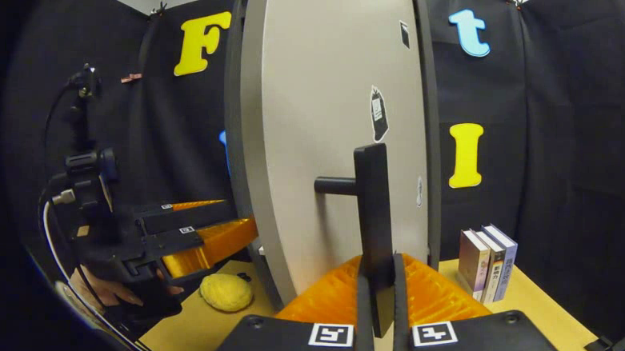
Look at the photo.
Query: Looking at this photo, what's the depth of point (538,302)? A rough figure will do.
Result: 0.39 m.
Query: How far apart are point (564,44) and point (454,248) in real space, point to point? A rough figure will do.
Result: 1.18 m.
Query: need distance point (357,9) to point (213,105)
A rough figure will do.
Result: 0.89 m.
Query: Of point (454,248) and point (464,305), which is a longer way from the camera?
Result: Point (454,248).
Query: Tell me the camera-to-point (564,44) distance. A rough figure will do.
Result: 0.51 m.
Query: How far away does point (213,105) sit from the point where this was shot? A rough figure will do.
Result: 0.93 m.
